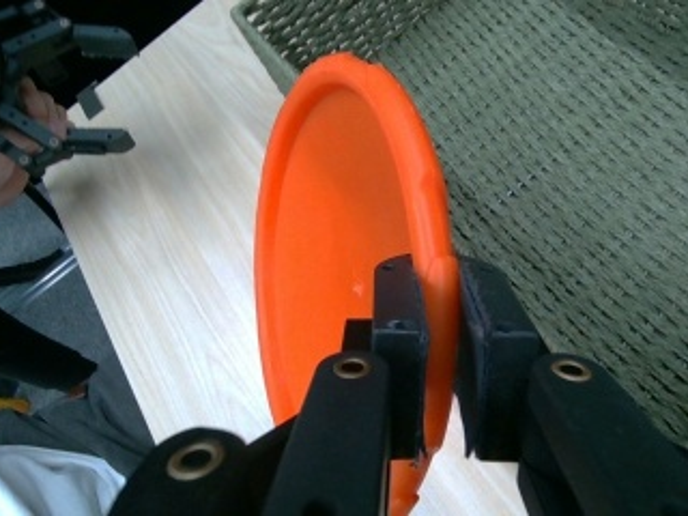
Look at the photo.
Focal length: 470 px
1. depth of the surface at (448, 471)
roughly 292mm
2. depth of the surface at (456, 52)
roughly 393mm
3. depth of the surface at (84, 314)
roughly 1393mm
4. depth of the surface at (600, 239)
roughly 301mm
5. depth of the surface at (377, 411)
roughly 62mm
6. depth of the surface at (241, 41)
roughly 501mm
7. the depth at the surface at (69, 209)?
roughly 508mm
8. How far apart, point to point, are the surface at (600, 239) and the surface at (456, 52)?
roughly 203mm
